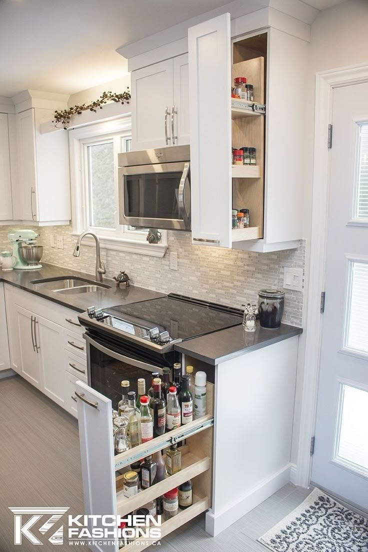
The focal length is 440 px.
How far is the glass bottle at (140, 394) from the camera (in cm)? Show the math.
Opposite edges: (140, 378), (138, 408)
Actual size ≈ 12.7 cm
Apparent size = √((140 - 138)² + (408 - 378)²) = 30 px
Depth = focal length · actual size / apparent size = 440 · 12.7 / 30 = 186.3 cm
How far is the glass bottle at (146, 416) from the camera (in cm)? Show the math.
Opposite edges: (145, 395), (147, 441)
Actual size ≈ 18.5 cm
Apparent size = √((147 - 145)² + (441 - 395)²) = 46 px
Depth = focal length · actual size / apparent size = 440 · 18.5 / 46 = 177.0 cm
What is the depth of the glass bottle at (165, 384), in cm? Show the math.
Opposite edges: (166, 367), (166, 401)
Actual size ≈ 14.8 cm
Apparent size = 401 - 367 = 34 px
Depth = focal length · actual size / apparent size = 440 · 14.8 / 34 = 191.5 cm
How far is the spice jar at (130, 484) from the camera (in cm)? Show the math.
Opposite edges: (130, 470), (130, 497)
Actual size ≈ 10.5 cm
Apparent size = 497 - 470 = 27 px
Depth = focal length · actual size / apparent size = 440 · 10.5 / 27 = 171.1 cm
